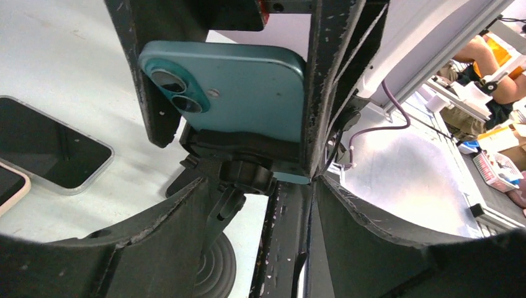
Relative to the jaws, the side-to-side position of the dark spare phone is 24.9 cm to the left.
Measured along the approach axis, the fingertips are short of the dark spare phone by 11.3 cm.
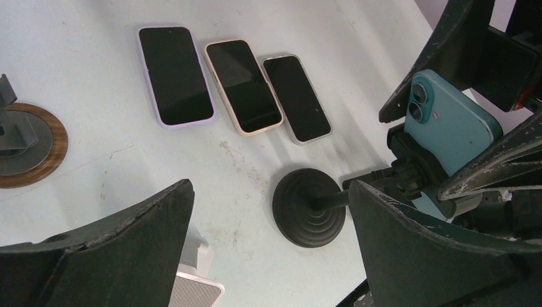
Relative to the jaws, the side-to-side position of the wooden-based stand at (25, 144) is 21.8 cm to the left.
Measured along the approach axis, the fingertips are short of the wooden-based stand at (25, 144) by 8.1 cm.
